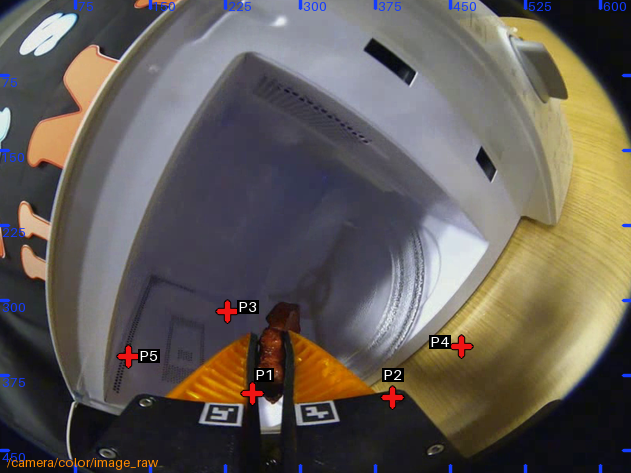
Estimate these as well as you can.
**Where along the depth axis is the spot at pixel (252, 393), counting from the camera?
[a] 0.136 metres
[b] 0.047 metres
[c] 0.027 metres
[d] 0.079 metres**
d

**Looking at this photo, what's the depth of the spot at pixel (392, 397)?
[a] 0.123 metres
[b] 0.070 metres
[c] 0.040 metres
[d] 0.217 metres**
b

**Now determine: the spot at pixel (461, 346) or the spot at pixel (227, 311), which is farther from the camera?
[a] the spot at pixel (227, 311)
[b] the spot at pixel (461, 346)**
a

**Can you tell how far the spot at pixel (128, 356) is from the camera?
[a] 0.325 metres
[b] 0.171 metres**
b

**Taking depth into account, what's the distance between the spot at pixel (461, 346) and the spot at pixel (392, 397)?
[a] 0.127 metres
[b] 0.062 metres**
a

